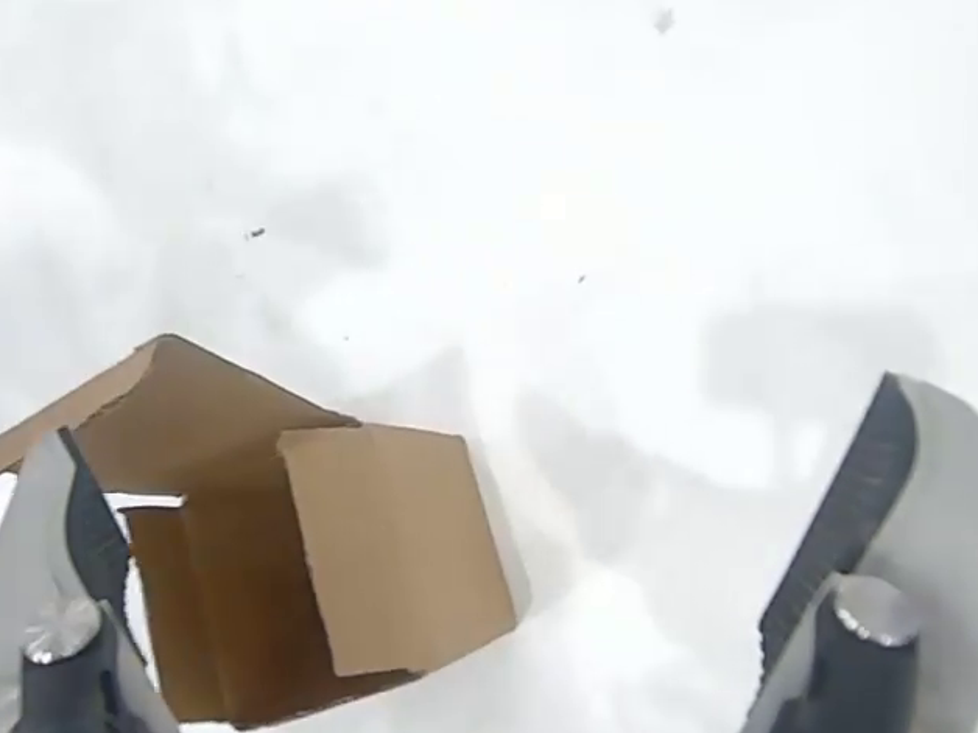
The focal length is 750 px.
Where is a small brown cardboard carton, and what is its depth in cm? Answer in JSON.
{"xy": [323, 564], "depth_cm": 19.9}
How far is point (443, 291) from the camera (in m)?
0.32
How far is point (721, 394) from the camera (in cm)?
26.9
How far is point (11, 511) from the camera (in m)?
0.10
